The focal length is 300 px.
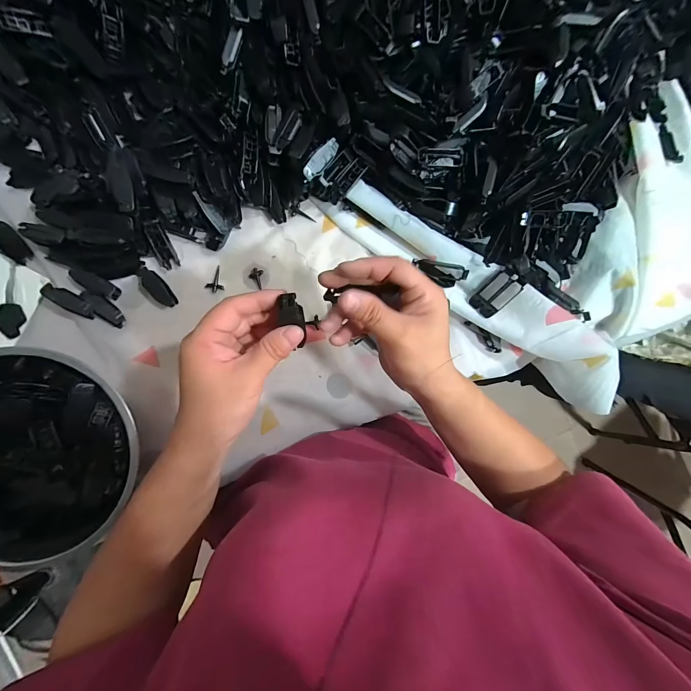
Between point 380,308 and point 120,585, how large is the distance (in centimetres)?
27.5

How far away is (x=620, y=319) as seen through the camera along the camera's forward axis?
401mm

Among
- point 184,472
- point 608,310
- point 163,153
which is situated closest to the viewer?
point 184,472

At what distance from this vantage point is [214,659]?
15.2 cm

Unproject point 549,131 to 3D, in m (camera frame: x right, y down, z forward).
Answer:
(0.212, -0.222, 0.315)

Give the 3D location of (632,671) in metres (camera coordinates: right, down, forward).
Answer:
(0.129, 0.146, 0.136)

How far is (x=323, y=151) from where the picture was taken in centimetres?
31.1

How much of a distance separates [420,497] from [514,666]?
0.295 ft

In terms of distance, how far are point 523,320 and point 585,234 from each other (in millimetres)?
147

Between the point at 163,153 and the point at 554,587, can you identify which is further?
the point at 163,153

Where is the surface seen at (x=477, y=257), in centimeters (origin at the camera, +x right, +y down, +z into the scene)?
(15.2, -10.2, 35.0)

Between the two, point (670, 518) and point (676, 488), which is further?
point (676, 488)

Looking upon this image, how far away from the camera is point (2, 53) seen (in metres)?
0.292

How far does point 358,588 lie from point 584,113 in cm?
47.7

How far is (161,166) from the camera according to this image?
313mm

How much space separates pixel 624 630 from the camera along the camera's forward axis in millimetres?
146

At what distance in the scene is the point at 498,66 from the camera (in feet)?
1.049

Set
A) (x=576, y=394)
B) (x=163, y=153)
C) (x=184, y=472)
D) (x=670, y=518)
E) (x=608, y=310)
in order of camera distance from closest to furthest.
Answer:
(x=184, y=472), (x=163, y=153), (x=576, y=394), (x=608, y=310), (x=670, y=518)

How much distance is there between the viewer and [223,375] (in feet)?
0.660

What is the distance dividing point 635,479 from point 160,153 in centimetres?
169.3

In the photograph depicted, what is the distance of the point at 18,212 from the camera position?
0.321 metres

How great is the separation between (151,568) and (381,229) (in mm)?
383

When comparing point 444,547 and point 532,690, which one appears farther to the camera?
point 444,547
